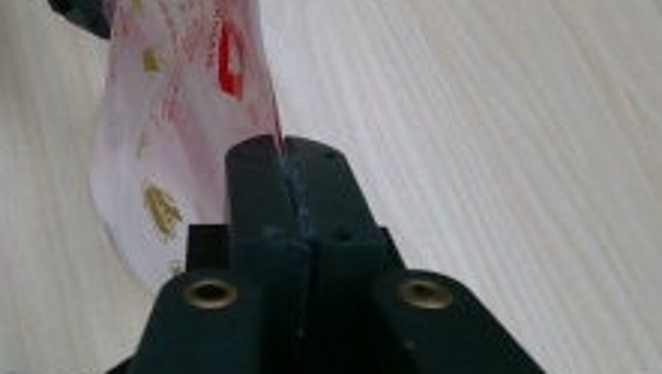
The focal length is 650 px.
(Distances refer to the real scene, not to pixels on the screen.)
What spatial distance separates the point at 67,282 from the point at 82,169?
2.06 inches

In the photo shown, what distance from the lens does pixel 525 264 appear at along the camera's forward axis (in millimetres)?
341

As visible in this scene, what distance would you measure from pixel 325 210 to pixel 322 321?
14 mm

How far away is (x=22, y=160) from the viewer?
0.278 metres

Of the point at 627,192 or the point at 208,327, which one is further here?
the point at 627,192

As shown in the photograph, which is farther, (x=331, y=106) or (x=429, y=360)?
(x=331, y=106)

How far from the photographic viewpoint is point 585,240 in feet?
1.168

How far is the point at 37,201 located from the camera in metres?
0.275

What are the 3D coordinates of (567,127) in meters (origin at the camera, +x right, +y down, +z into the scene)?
(0.126, -0.033, 0.376)

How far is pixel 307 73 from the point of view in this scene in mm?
338

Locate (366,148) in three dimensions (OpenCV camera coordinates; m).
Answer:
(0.017, -0.020, 0.335)

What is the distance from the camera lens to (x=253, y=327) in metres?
0.066

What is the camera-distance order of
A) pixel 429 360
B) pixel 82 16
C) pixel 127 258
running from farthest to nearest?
pixel 127 258, pixel 82 16, pixel 429 360

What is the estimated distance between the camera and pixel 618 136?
0.385 metres

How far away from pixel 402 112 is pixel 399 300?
0.920 feet

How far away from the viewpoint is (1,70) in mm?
287

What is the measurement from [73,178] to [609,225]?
0.271 meters
